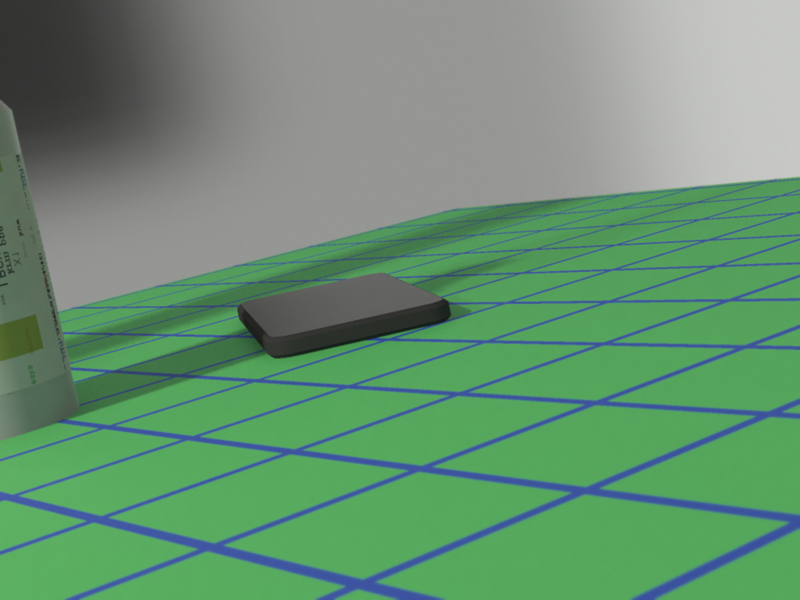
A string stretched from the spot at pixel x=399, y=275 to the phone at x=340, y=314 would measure 17 cm.
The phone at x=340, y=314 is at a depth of 62 cm.
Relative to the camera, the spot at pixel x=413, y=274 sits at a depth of 77 cm.
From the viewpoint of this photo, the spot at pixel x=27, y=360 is 54 cm away.
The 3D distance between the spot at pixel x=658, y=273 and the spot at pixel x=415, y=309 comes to 10 cm.
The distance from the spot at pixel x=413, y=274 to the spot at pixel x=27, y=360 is 27 cm.
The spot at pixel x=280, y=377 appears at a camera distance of 55 cm.
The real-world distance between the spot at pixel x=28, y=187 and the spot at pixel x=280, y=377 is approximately 11 cm.
